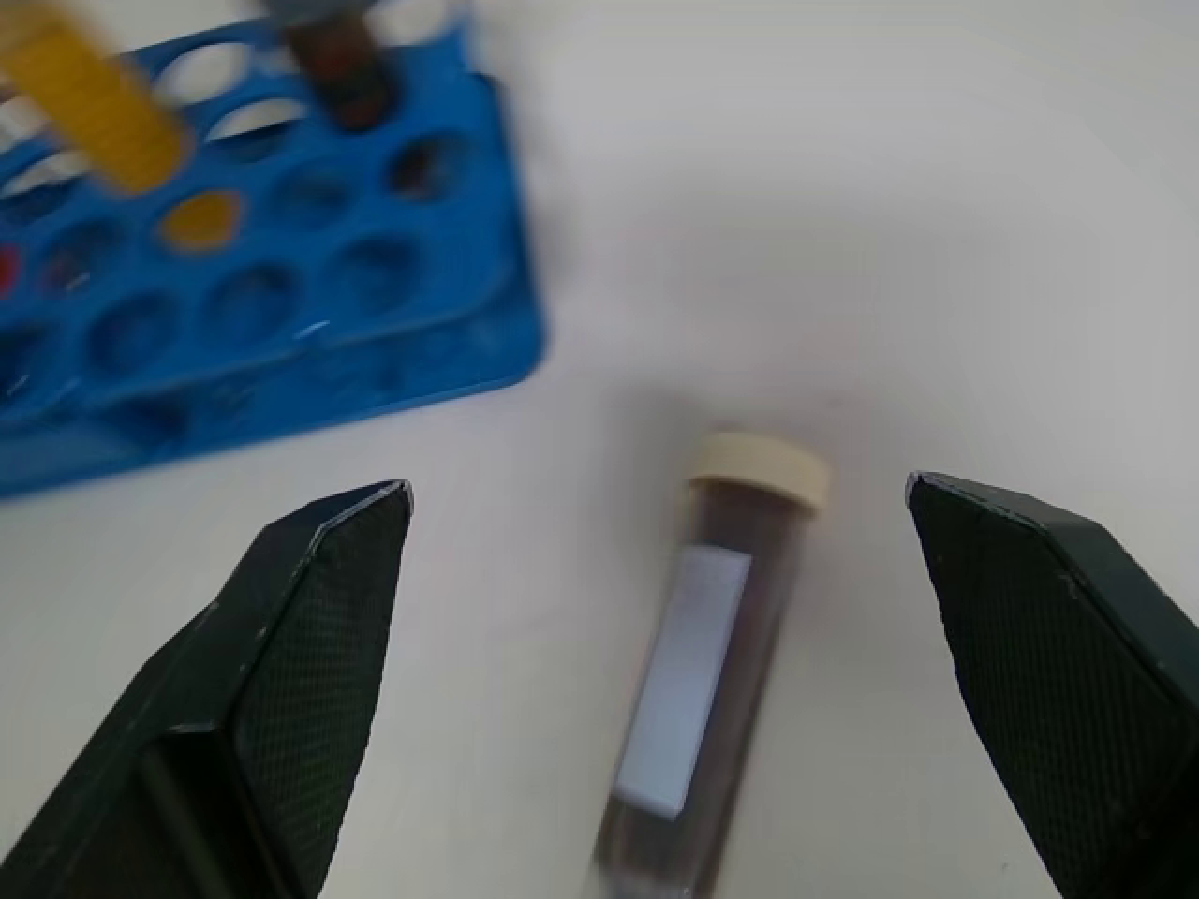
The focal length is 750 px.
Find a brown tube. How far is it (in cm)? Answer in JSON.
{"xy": [697, 671], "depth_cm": 16.0}
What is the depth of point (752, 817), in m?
0.165
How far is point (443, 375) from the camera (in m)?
0.222
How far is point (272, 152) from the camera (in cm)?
22.0
